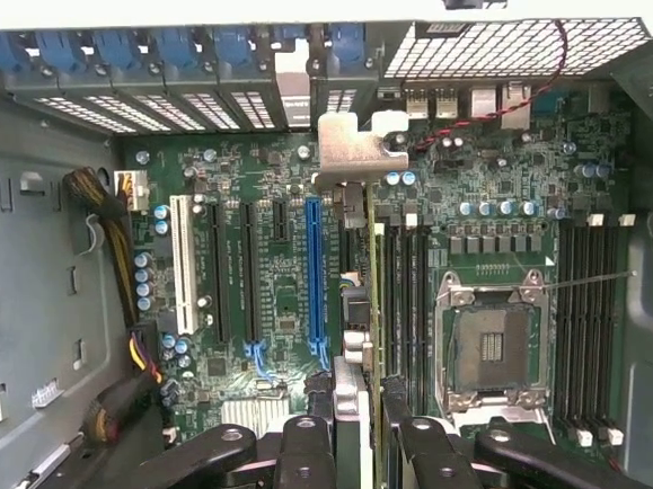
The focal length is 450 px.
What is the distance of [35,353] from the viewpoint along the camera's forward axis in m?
0.193

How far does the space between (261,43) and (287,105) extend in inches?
1.79

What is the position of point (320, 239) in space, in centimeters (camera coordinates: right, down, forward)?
(-0.4, -0.3, 28.1)

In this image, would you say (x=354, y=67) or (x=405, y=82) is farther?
(x=405, y=82)

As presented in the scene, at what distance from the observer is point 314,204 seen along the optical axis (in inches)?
10.92

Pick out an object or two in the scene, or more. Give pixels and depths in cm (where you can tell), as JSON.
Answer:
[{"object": "motherboard", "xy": [272, 263], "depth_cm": 28.4}, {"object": "empty CPU socket", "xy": [494, 347], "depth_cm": 29.1}, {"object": "gpu", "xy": [354, 415]}]

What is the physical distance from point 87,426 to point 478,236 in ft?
0.818

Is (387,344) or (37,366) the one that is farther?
(387,344)

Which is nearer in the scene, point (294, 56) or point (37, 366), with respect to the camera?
point (294, 56)

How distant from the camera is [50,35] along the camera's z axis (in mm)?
154

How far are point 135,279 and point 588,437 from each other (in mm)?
308

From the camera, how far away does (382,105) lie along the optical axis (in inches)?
10.56

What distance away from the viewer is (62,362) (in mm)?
213

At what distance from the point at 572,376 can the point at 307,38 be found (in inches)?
10.56

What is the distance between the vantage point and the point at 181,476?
0.085 meters

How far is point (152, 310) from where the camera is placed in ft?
0.926

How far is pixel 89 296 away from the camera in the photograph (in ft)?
0.792

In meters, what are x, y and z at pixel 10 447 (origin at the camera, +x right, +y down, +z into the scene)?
(-0.126, 0.082, 0.174)
